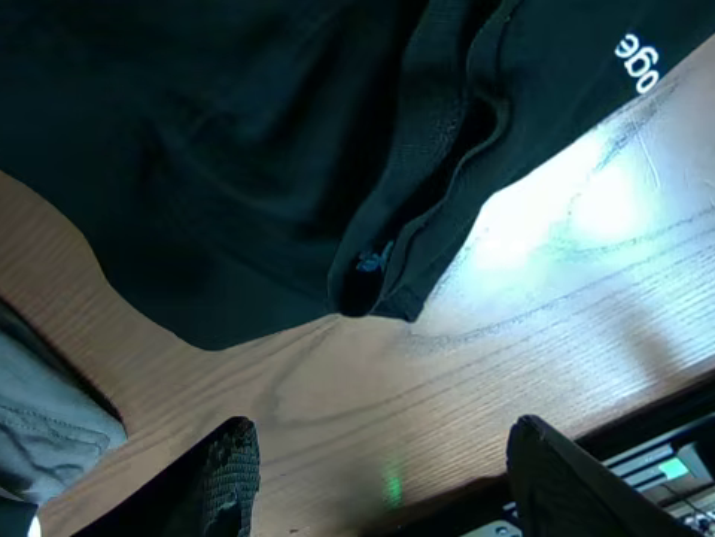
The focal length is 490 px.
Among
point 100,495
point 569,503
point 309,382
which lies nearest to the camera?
point 569,503

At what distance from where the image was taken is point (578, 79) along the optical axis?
6.61 inches

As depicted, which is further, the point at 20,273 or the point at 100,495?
the point at 100,495

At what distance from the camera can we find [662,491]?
1.145 feet

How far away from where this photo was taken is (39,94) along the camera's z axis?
7.07 inches

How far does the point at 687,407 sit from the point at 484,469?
146mm

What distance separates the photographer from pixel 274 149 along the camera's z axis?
0.595 ft

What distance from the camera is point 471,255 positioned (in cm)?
24.1

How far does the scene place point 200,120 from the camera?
0.176m

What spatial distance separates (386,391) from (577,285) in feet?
0.426

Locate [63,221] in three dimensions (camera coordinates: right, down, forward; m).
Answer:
(-0.133, -0.021, 0.226)

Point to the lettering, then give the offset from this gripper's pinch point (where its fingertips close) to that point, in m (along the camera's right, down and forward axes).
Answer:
(636,63), offset (0.099, -0.110, 0.078)

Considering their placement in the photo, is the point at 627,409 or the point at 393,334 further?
the point at 627,409

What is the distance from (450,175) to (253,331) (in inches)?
4.75

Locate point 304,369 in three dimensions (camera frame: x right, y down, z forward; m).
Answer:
(-0.031, 0.059, 0.288)

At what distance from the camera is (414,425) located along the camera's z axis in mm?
324

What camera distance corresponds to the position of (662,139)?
0.675 feet

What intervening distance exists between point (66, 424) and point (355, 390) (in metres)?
0.161
